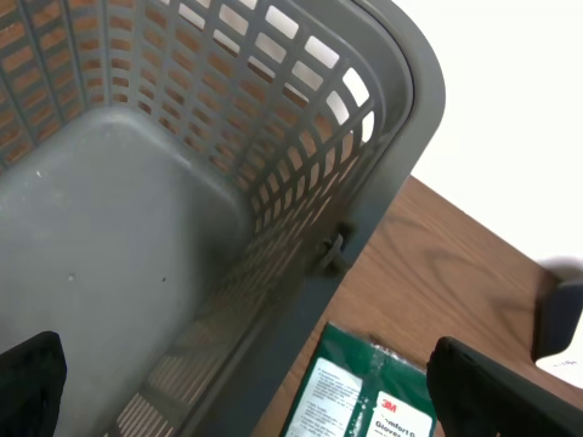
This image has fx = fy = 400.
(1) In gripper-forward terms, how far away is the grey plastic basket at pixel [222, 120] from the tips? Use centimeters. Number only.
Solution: 31.8
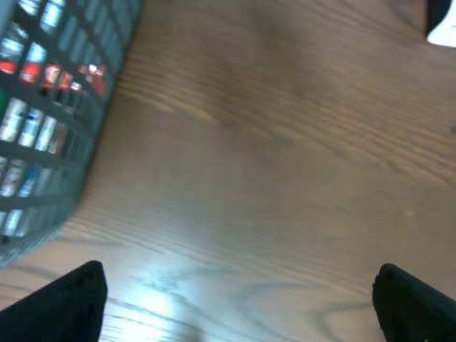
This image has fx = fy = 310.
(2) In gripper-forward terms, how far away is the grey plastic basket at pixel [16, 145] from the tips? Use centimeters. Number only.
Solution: 10.7
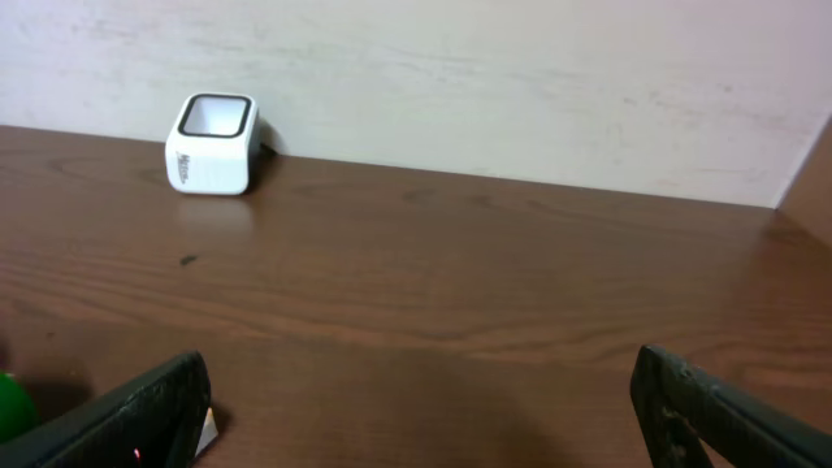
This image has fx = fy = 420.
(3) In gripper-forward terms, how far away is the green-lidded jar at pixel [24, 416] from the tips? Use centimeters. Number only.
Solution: 8.2
